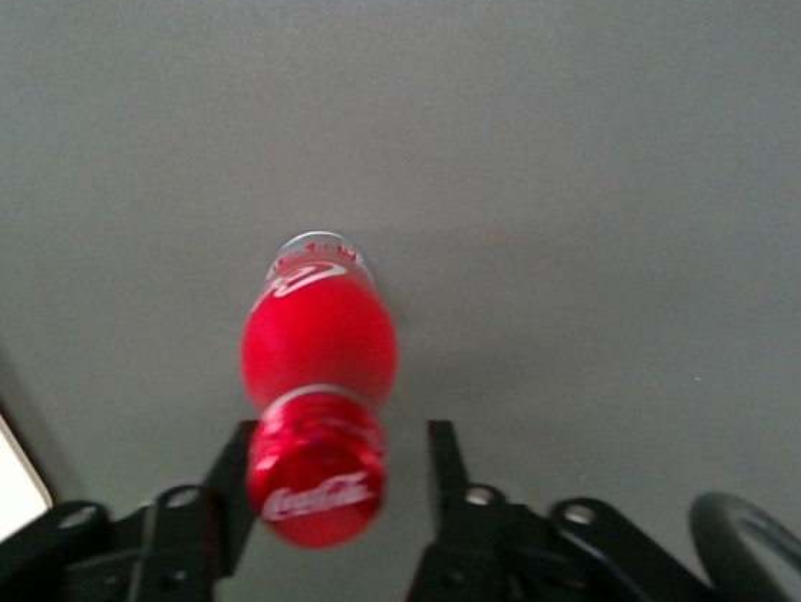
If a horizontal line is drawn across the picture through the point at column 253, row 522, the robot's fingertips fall above it.
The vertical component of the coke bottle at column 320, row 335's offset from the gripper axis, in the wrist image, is 3 cm up.
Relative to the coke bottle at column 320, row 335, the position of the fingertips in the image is lower.
